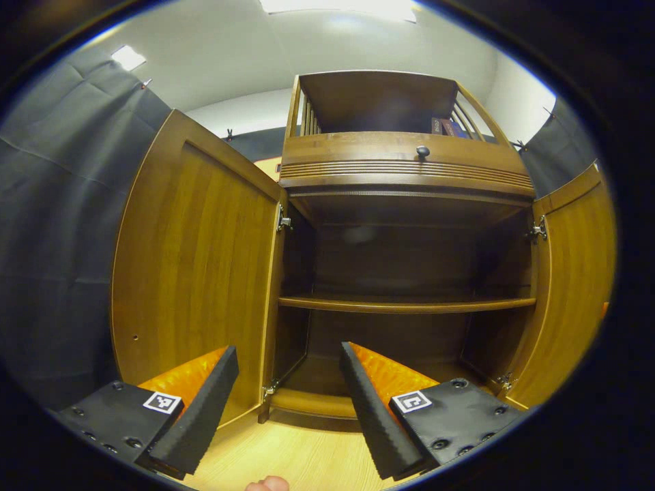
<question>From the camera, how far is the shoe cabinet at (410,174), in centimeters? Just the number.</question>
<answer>37.7</answer>
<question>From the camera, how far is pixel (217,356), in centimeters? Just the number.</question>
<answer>11.0</answer>
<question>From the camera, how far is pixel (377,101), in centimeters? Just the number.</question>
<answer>65.5</answer>
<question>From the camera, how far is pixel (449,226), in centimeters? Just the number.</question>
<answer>67.0</answer>
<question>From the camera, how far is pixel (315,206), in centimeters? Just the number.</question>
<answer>51.2</answer>
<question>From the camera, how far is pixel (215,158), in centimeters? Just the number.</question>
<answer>22.0</answer>
